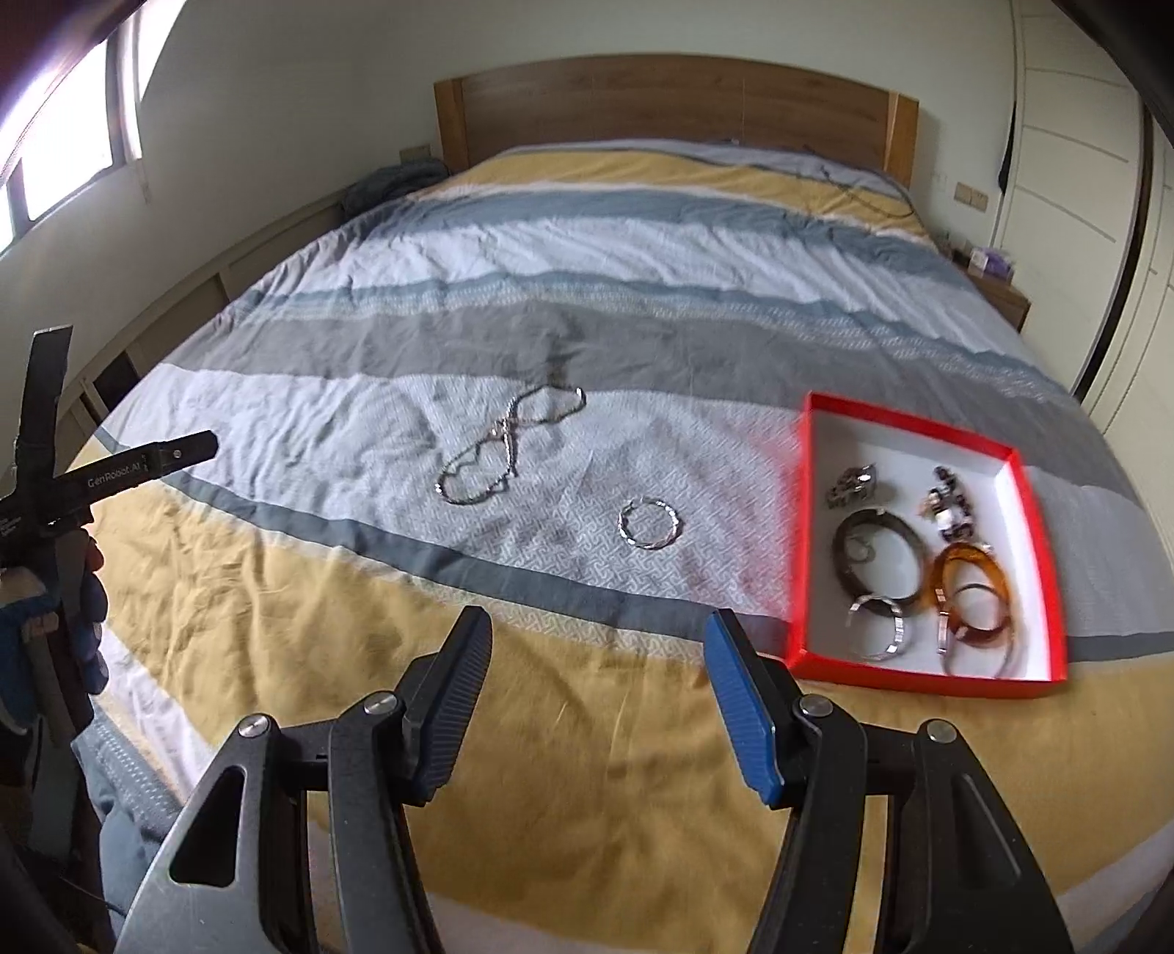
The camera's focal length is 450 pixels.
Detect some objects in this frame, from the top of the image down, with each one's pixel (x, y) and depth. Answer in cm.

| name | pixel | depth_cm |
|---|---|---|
| silver chain necklace | [503, 428] | 35.6 |
| dark bangle | [879, 517] | 27.1 |
| amber bangle | [961, 551] | 24.3 |

